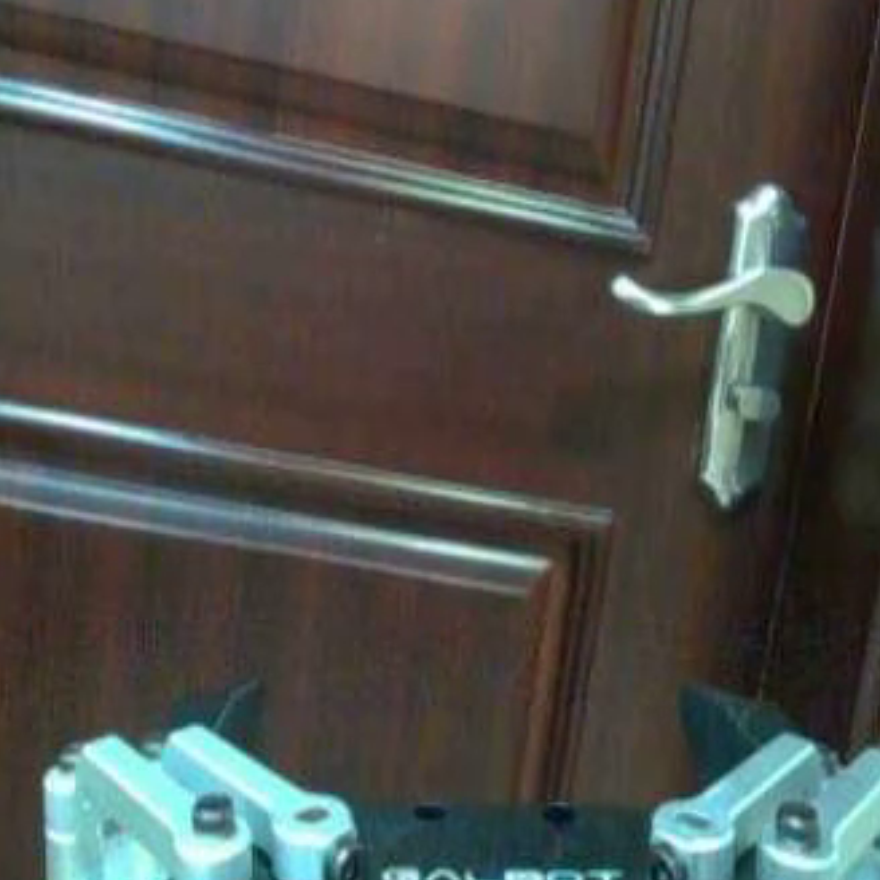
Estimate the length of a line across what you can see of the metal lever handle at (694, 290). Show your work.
Actual size: about 11.8 cm
Edge pixels: (612, 286), (813, 298)
Apparent size = sqrt((813 - 612)^2 + (298 - 286)^2) = 201 px
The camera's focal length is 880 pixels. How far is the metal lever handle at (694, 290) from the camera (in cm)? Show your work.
Distance = focal length * actual size / apparent size = 880 * 11.8 / 201 = 51.7 cm
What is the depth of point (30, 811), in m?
0.559
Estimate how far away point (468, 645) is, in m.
0.567
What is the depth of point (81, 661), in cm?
54.8
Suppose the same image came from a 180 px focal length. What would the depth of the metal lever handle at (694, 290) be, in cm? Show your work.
Distance = focal length * actual size / apparent size = 180 * 11.8 / 201 = 10.6 cm
